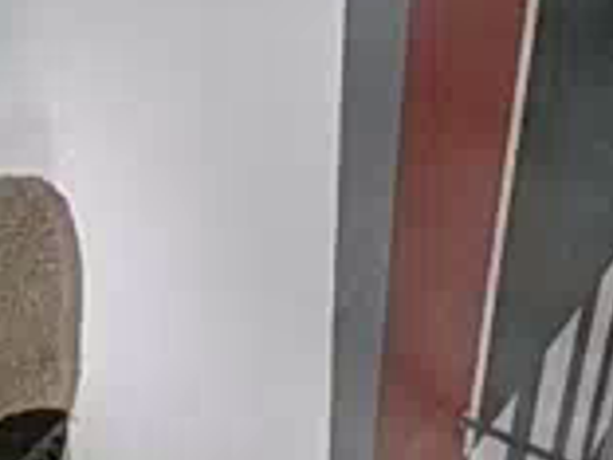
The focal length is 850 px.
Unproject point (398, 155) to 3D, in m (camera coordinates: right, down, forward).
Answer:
(0.266, -0.211, 2.388)

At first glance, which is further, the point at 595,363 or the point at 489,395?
the point at 595,363

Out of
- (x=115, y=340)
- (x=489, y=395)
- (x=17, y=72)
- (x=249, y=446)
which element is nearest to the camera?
(x=17, y=72)

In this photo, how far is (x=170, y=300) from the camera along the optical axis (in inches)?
16.04

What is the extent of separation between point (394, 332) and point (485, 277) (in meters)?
0.764

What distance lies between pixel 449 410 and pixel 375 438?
0.684 metres

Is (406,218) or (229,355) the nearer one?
(229,355)

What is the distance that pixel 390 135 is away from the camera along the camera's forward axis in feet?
7.595

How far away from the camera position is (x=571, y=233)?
14.343ft

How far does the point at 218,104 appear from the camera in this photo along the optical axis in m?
0.387

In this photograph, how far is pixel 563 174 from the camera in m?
3.892

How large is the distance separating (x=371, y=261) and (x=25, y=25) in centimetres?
217.3

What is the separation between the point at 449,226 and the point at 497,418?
1.673 meters

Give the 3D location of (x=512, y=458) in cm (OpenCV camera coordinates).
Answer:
(114.8, 126.0, 465.7)

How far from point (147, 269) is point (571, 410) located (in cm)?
571.1

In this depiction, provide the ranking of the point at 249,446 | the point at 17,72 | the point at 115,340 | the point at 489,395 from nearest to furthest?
the point at 17,72
the point at 115,340
the point at 249,446
the point at 489,395

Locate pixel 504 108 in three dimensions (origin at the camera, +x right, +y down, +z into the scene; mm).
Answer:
(719, -439, 2996)

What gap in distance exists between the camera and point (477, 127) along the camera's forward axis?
283.9cm

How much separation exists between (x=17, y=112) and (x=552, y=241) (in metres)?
3.983

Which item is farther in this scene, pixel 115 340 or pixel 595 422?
pixel 595 422

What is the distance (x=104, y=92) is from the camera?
13.13 inches

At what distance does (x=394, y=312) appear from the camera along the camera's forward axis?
2.707 metres

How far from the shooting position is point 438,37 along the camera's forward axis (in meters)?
2.368
